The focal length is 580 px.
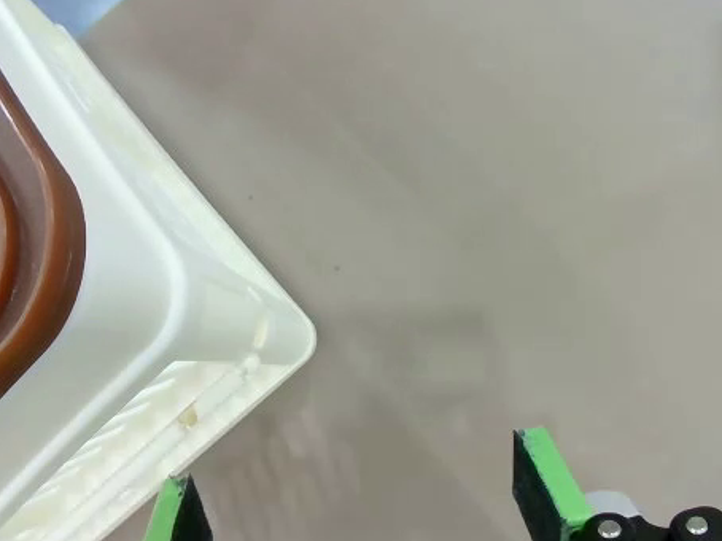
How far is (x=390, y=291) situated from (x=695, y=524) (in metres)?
0.19

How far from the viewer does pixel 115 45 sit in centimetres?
30.2

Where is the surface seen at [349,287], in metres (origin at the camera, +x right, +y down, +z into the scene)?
(-0.005, 0.008, 0.266)

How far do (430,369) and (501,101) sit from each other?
0.14 m

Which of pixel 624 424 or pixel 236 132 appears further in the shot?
pixel 236 132

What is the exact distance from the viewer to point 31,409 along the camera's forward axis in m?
0.08

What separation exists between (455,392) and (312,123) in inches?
5.79

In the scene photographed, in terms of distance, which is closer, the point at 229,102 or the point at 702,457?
the point at 702,457

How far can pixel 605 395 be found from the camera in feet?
0.81

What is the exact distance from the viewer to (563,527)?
9.8 cm

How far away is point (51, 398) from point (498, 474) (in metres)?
0.21

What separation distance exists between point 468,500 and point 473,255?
11.3cm

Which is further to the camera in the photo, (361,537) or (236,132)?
(236,132)

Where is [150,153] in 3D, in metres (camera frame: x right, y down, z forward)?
(-0.107, -0.060, 0.277)

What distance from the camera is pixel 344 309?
0.869 ft

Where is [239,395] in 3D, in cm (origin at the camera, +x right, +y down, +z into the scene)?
(-5.5, 5.6, 25.3)

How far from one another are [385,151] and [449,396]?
0.392 ft

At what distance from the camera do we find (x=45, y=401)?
7.9cm

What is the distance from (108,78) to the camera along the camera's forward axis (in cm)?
29.7

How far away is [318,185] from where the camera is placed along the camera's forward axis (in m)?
0.28

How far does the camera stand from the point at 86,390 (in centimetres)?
8.9
